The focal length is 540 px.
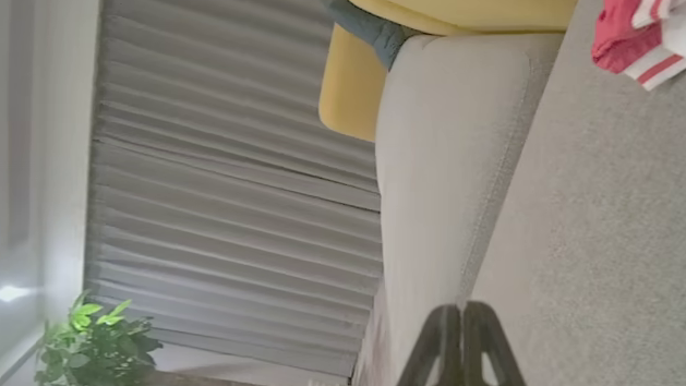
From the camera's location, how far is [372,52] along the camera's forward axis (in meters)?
2.74

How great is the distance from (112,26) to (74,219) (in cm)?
129.4

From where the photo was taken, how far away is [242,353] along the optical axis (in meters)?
4.32

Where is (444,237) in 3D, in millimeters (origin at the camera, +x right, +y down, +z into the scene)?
(128, 55, 678)

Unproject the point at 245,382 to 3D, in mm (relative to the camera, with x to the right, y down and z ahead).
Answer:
(-672, 1311, 3782)

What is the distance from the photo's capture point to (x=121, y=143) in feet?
12.98

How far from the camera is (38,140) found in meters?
3.90

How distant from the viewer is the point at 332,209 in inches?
157.09

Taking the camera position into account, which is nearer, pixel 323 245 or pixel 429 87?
pixel 429 87

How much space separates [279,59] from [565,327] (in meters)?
3.66

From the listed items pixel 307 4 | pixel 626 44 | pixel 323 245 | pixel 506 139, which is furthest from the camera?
pixel 323 245

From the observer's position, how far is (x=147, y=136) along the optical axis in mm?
3937

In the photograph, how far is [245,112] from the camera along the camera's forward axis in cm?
385.6

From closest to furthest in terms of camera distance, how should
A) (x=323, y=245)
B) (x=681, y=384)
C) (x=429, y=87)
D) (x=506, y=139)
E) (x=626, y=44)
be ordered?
(x=681, y=384) < (x=626, y=44) < (x=506, y=139) < (x=429, y=87) < (x=323, y=245)

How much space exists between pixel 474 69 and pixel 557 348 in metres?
0.59

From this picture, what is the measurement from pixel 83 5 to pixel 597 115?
3.92 meters

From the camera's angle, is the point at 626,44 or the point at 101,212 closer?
the point at 626,44

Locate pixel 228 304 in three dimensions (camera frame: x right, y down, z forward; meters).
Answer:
(-0.846, 0.847, 4.212)

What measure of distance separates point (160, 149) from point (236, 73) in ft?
2.38

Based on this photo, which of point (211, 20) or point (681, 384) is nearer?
point (681, 384)

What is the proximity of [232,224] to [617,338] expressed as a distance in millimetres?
3965

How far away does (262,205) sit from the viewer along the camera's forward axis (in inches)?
157.88

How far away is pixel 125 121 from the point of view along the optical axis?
392.2cm
